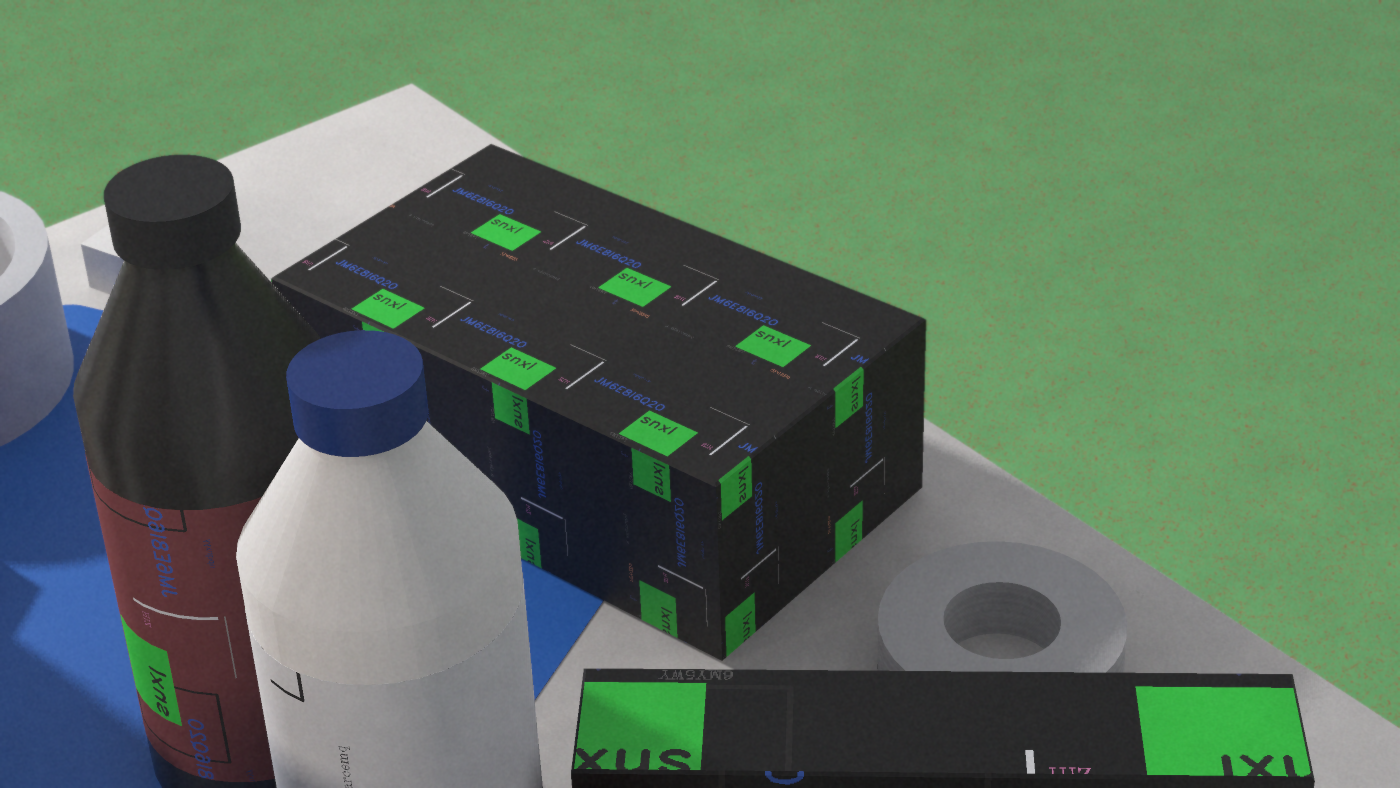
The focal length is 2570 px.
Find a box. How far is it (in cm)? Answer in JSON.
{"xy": [638, 387], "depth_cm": 71.8}
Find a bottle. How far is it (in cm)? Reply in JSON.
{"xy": [187, 457], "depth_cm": 60.3}
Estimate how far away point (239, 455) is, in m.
0.606
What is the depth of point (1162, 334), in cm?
240.7
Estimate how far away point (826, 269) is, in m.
2.515
